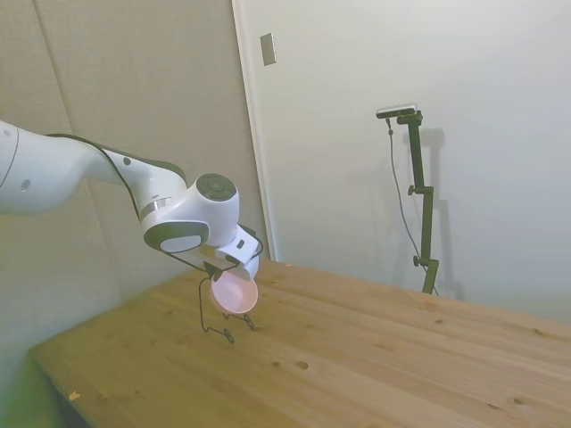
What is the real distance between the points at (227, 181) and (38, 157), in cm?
27.8
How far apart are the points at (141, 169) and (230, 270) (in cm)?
28.6
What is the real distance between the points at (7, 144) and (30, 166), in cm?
3.1
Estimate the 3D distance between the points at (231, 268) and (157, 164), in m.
0.269
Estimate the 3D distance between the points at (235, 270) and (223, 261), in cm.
3.3
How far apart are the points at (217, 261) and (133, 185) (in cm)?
24.1
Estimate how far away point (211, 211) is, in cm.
60.4
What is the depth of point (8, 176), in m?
0.410
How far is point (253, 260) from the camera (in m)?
0.742
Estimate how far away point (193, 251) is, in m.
0.784
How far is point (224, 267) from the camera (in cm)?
77.8
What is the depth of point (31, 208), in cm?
44.2
